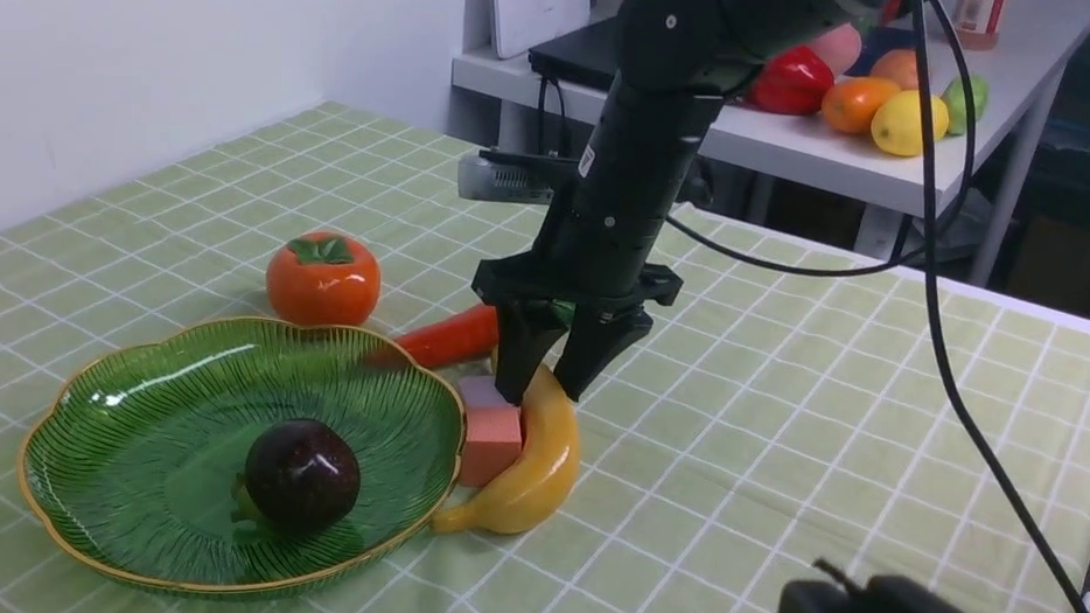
### How wide must the gripper open to fit around the persimmon at 323,267? [m] Roughly is fine. Tell me briefly.
Maybe 0.07 meters.

### What's the camera's distance to the persimmon at 323,267? [m] Roughly is fine. Tell me briefly.
Roughly 0.67 meters.

